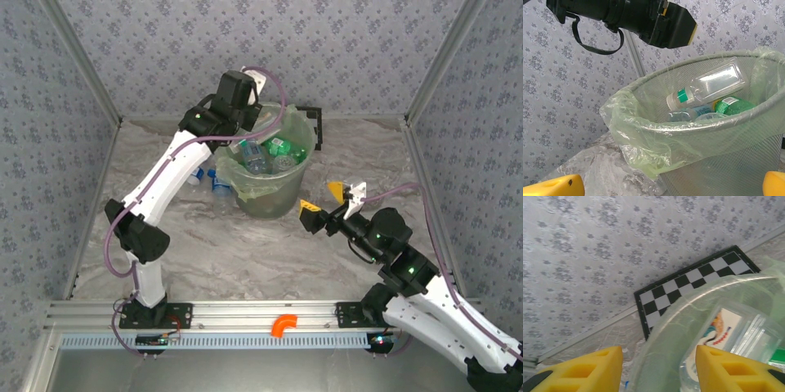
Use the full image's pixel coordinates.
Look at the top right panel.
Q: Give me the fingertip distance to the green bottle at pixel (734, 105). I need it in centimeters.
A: Roughly 22.9 cm.
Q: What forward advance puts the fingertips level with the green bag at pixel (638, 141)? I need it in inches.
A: Around 4.9 in forward.
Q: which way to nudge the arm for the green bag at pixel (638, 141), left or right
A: Left, as far as I can tell.
